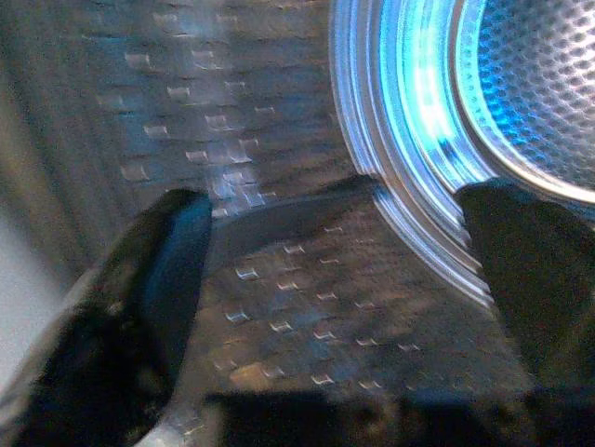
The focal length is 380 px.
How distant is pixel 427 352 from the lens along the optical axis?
40.8cm

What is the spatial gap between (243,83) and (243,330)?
0.244 meters

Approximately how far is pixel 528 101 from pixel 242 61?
33.3 centimetres

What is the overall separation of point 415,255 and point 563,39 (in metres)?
0.279

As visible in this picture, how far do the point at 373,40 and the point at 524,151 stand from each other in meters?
0.228

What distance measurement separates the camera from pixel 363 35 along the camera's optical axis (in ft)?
1.437

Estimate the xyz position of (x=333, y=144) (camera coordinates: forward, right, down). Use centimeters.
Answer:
(48.1, 4.7, -9.4)

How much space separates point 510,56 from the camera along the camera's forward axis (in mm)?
426

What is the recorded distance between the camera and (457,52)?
443mm

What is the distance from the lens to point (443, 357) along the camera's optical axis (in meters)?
0.407

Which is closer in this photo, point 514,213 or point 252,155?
point 514,213

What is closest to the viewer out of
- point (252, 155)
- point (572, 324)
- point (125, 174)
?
point (572, 324)

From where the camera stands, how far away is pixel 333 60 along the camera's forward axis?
442 mm

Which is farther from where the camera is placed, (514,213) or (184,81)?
(184,81)

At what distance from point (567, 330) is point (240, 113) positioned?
358 mm

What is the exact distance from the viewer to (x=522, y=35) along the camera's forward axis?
1.345 feet

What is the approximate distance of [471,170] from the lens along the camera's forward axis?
478 mm

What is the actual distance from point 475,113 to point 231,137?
30.8 centimetres

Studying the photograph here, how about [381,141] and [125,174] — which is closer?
[125,174]

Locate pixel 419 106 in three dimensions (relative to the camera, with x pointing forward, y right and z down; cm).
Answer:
(47.2, 15.6, -14.1)

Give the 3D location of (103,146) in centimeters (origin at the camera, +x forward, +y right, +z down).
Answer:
(26.2, -13.6, -5.0)

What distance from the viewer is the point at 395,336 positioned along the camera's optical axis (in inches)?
16.09

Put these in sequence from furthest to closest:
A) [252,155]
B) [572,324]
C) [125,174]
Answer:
[252,155] → [125,174] → [572,324]
